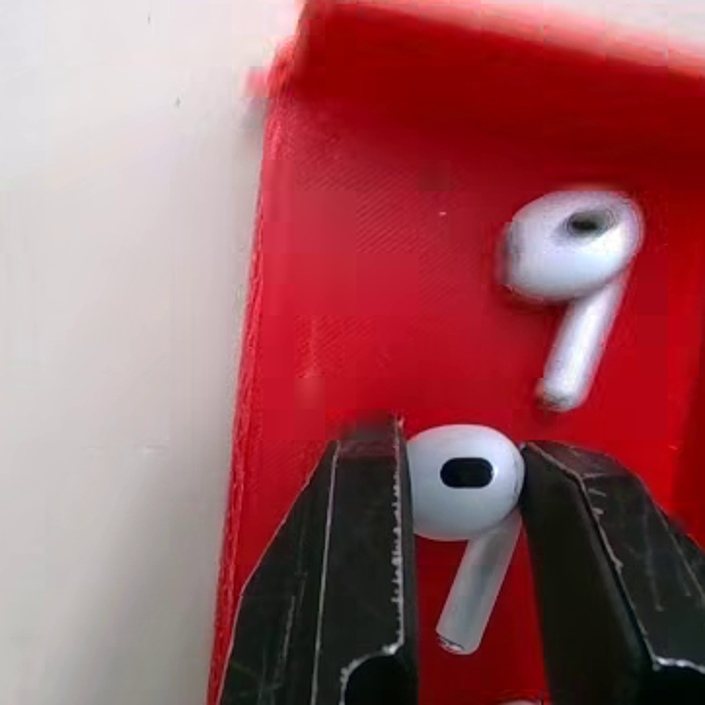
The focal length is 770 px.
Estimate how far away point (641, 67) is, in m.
0.087
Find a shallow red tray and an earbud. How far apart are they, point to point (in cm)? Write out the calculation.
Shallow red tray: pixel (425, 115), depth ≈ 10.9 cm
Earbud: pixel (571, 244), depth ≈ 10.8 cm
Difference in the image plane ≈ 2.8 cm
Depth difference = 10.9 − 10.8 = 0.1 cm
Distance = √(difference in the image plane² + depth difference²) = √(2.8² + 0.1²) = 2.8 cm
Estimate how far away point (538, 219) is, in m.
0.110
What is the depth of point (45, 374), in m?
0.108
